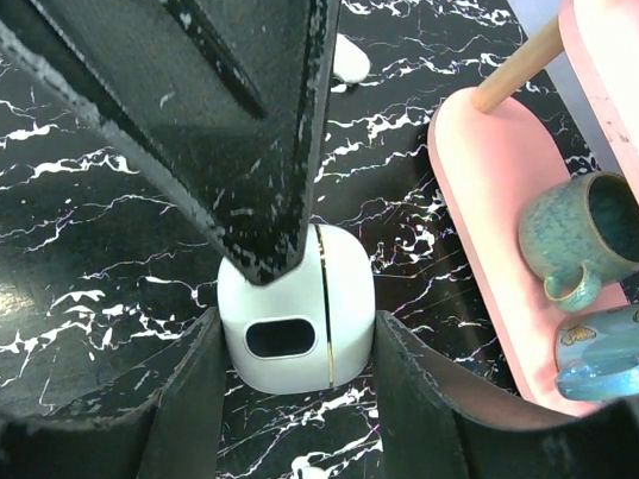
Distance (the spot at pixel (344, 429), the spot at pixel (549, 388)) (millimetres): 202
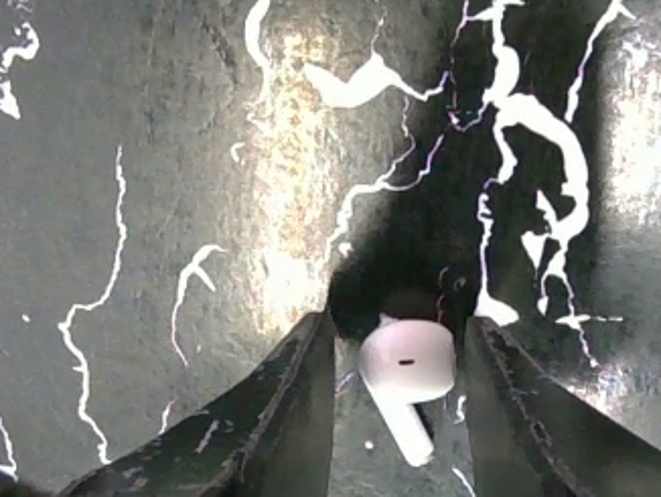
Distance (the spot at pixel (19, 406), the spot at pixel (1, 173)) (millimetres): 52
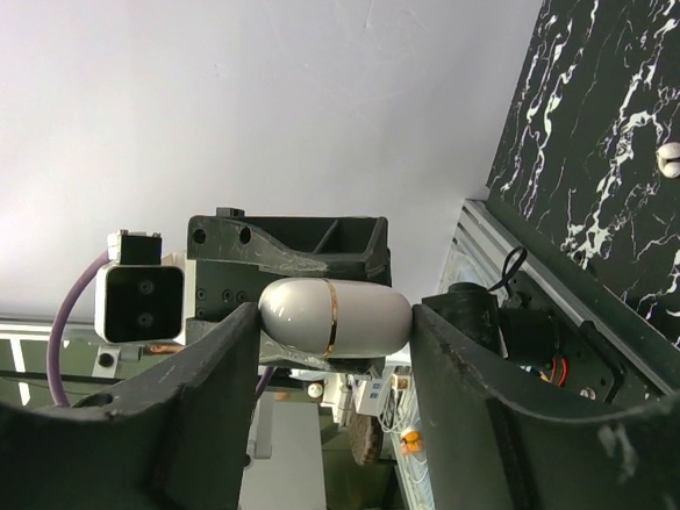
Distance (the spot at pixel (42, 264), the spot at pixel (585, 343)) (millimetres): 780
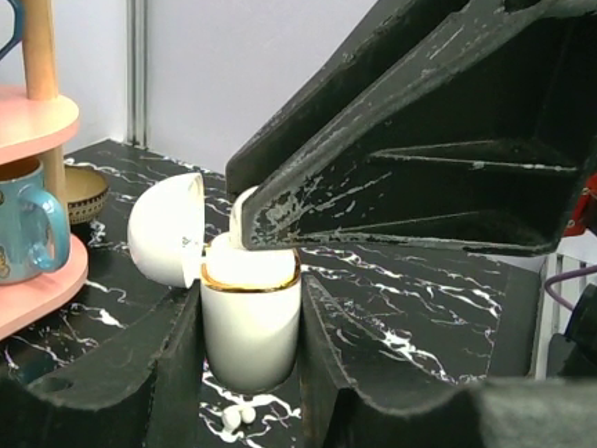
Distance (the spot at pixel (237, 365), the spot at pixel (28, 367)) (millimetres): 433
